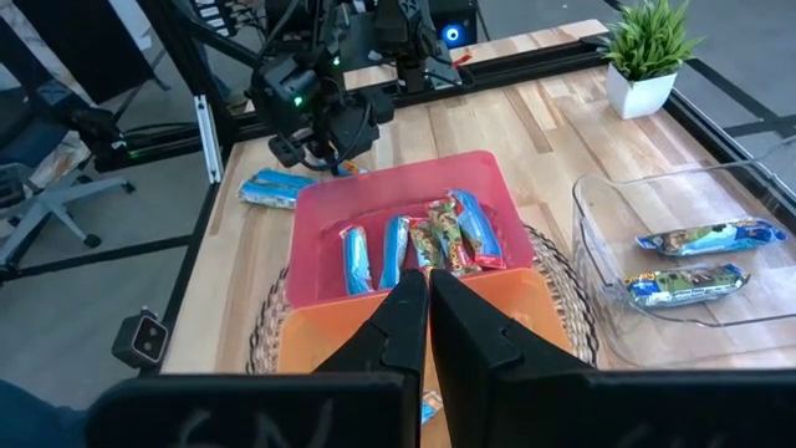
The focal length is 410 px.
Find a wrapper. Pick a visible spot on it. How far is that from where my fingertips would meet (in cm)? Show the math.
Where the fingertips would meet: at (434, 290), depth ≈ 10.9 cm
Wrapper: at (744, 234), depth ≈ 41.8 cm
Ahead = object depth − fingertip depth = 41.8 − 10.9 = 30.9 cm
Right of the fingertips ≈ 35.3 cm
Down from the fingertips ≈ -0.5 cm
Total distance = √(ahead² + right² + down²) = √(30.9² + 35.3² + (-0.5)²) = 46.9 cm
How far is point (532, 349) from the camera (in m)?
0.065
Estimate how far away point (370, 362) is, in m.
0.060
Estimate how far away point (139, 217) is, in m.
2.059
